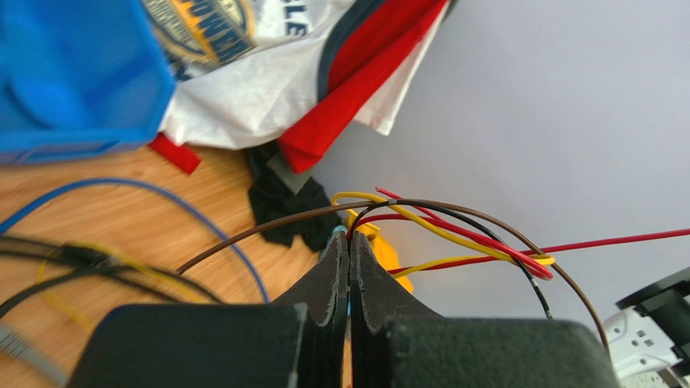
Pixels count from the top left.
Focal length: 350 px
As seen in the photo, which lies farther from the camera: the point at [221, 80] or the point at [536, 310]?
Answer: the point at [536, 310]
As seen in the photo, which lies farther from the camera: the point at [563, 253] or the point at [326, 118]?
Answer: the point at [563, 253]
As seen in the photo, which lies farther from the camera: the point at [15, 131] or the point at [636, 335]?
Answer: the point at [636, 335]
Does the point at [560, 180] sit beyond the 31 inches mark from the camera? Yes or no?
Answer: no
